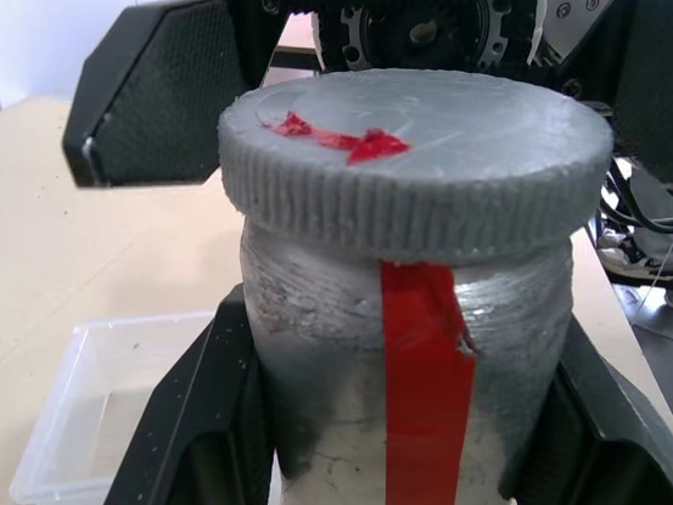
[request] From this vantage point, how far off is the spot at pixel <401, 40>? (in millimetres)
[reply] About 117 millimetres.
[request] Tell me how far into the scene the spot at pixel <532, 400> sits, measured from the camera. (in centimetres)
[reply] About 6.2 centimetres from the camera.
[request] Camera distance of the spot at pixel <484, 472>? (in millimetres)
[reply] It's roughly 65 millimetres from the lens.
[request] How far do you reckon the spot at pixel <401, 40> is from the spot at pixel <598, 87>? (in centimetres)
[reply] ~4.7 centimetres
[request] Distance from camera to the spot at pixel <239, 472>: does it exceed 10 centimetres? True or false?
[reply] false
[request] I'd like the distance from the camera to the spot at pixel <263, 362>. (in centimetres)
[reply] Depth: 6.7 centimetres.
